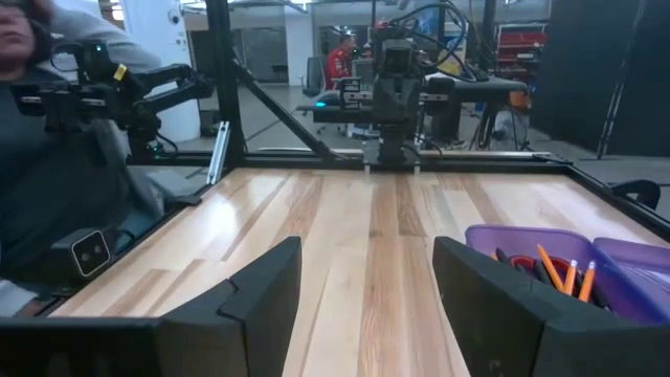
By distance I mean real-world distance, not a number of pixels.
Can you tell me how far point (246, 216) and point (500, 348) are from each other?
51.0cm

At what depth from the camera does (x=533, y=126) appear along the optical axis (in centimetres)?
336.2

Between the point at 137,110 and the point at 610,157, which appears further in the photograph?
the point at 610,157

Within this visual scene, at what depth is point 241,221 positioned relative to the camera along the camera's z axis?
0.528 meters

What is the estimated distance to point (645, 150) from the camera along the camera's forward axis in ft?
8.494

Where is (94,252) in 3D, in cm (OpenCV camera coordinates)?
(-28.4, 7.2, 39.4)

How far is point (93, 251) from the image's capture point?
0.393m

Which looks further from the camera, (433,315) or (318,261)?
(318,261)

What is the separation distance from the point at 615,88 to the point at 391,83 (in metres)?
2.937

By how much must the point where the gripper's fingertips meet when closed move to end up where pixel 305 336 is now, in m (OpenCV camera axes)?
(-0.041, 0.115, 0.203)

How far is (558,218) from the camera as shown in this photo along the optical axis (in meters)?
0.523

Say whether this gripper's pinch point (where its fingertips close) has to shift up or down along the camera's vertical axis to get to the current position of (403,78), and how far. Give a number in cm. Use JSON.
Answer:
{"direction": "up", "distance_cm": 20.1}

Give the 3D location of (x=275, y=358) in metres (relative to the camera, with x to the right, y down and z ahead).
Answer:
(-0.014, 0.039, 0.078)

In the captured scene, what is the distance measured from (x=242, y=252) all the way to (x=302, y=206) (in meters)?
0.157

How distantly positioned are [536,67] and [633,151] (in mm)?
1131

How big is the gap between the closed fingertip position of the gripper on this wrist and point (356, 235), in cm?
37.9

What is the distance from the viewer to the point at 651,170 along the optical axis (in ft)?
8.161

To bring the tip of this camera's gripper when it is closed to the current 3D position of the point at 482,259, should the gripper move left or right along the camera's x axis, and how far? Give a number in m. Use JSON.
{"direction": "right", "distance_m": 0.026}

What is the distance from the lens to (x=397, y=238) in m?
0.477

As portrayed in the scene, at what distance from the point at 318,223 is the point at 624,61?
3.104m

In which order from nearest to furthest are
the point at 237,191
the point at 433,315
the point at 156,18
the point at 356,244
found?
the point at 433,315, the point at 356,244, the point at 237,191, the point at 156,18

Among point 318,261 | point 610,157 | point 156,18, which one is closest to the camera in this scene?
point 318,261

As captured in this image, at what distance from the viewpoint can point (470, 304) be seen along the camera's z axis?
0.275 feet

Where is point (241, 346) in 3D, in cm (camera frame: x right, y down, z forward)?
(-1.6, 2.6, 5.6)

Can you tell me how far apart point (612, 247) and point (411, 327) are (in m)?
0.278

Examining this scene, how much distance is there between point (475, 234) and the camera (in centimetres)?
42.1

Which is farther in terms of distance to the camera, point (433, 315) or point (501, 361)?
point (433, 315)
